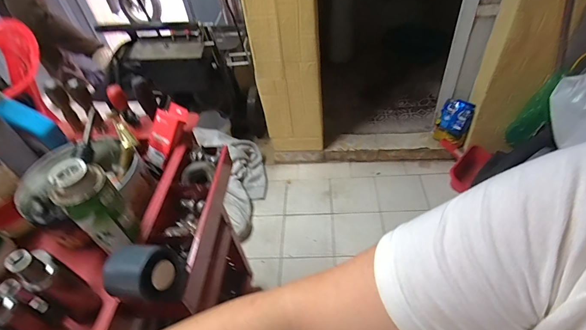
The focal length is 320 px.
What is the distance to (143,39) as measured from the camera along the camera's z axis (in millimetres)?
1334

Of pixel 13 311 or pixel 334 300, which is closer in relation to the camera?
pixel 334 300

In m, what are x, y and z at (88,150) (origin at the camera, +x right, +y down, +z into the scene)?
(-0.379, -0.027, 0.617)

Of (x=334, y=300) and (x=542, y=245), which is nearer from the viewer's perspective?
(x=542, y=245)

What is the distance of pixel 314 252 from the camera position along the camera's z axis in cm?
125.3

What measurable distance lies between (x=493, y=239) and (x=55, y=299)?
1.671ft

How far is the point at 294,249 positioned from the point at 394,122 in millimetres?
895

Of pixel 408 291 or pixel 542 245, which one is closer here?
pixel 542 245

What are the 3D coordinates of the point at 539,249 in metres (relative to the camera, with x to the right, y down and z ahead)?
(0.149, 0.050, 0.189)

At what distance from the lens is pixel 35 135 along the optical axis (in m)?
0.626

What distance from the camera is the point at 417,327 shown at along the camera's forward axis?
0.793 ft

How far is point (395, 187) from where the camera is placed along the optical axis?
1456mm

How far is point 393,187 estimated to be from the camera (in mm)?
1455

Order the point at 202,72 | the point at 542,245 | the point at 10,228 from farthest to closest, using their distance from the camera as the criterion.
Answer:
the point at 202,72
the point at 10,228
the point at 542,245

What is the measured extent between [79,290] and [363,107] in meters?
1.659

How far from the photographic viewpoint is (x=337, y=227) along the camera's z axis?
130.4 cm

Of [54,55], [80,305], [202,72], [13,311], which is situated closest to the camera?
[13,311]

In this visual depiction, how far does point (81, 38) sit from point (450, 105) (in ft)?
7.252

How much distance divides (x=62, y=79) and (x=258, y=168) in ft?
5.646

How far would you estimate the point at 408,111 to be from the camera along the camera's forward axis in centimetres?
180.6

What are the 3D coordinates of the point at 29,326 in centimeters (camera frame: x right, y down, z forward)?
(-33.0, 20.2, 41.7)

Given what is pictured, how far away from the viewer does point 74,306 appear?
0.446 m

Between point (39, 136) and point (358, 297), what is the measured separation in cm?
66.5
